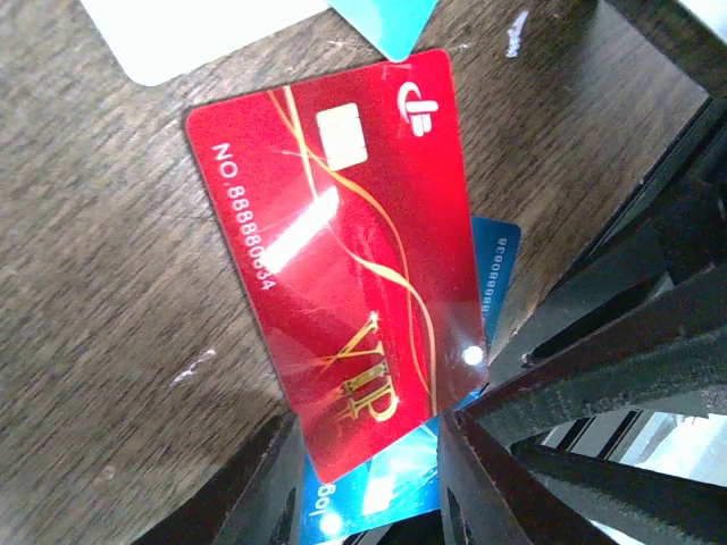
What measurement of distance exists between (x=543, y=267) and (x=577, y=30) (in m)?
0.06

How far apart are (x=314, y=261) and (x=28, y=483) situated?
0.198ft

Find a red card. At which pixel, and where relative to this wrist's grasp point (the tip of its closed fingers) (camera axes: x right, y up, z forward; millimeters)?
(341, 284), offset (-6, 33, -3)

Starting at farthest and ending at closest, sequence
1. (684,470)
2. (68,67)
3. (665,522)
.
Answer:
(684,470)
(665,522)
(68,67)

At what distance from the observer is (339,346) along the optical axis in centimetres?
9.6

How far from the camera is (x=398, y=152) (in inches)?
3.56

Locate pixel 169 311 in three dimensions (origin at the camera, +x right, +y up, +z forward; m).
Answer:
(-0.034, -0.006, 0.077)

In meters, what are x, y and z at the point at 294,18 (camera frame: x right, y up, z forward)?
(-0.012, 0.043, 0.073)

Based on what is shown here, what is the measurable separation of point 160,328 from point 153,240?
16 millimetres

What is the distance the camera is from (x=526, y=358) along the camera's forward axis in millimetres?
134

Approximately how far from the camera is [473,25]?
0.303 ft

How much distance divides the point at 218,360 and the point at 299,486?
0.113ft

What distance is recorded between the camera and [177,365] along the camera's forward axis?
0.08 meters

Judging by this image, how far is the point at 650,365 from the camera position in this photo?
0.242 ft

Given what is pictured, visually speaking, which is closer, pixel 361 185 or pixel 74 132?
pixel 74 132

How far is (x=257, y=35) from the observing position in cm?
7.1

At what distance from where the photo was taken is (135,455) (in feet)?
0.27

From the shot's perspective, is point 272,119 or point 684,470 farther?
point 684,470
